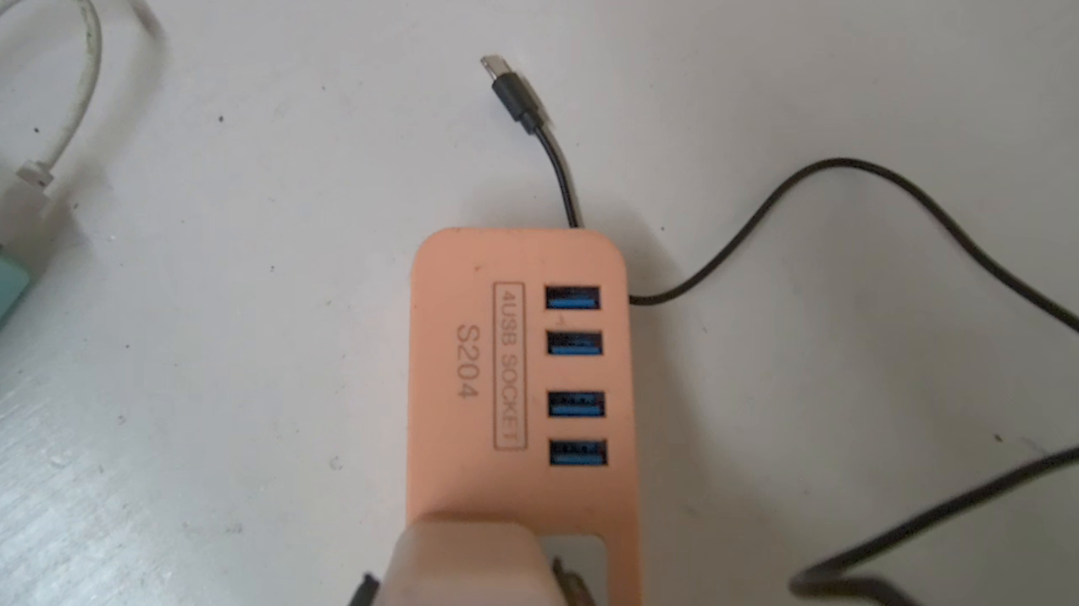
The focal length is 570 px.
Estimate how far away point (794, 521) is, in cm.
15.1
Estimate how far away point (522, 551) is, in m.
0.086
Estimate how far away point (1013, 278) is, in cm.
16.7
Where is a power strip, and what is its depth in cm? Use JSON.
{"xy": [522, 440], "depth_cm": 12.0}
